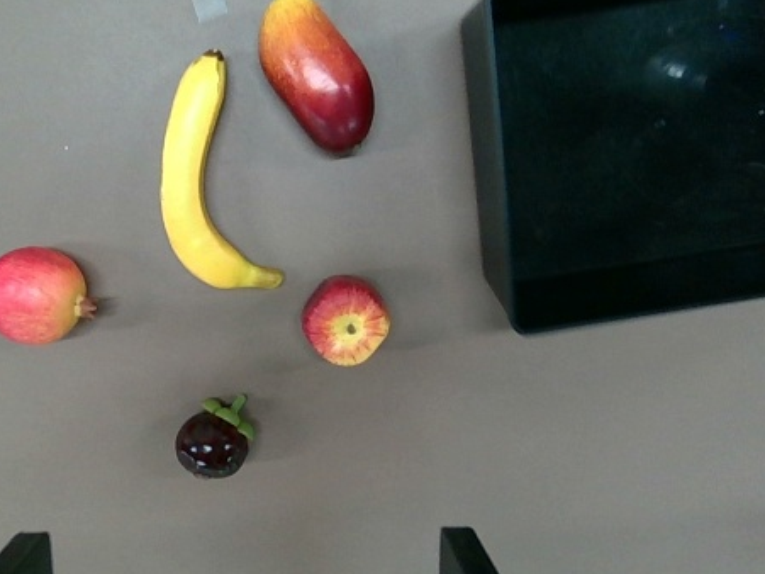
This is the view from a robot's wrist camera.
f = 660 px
[request] Taking the oblong red-yellow fruit at pixel (314,68) as the starting point, is the apple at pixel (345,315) up or down in the frame?
[reply] down
[request] Given the location of the pomegranate at pixel (36,298), what camera-frame translation (left/right, up/down, forward/back) would bring the apple at pixel (345,315) to it? Use centimetres.
[reply] left by 23.3, up by 1.3, back by 0.9
[request] Which side of the image would the pomegranate move toward on its way to the oblong red-yellow fruit at pixel (314,68), the left or the right?
[reply] right
[request] Could the fingertips reach the banana by traveling at most 61 centimetres in a straight line?
[reply] Yes.
